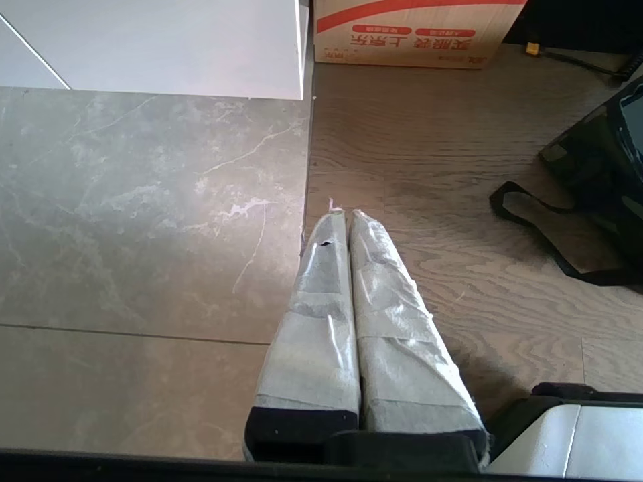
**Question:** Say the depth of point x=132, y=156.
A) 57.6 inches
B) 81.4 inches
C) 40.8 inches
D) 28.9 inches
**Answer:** D) 28.9 inches

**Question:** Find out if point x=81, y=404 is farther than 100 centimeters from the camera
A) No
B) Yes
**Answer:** A) No

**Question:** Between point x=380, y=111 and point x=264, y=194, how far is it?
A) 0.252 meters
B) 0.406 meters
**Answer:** A) 0.252 meters

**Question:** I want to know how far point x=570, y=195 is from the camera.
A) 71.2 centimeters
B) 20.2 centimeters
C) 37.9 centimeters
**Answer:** A) 71.2 centimeters

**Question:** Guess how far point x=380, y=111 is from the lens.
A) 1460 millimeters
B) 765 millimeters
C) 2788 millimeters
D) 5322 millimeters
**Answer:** B) 765 millimeters

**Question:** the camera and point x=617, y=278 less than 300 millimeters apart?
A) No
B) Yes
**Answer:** A) No

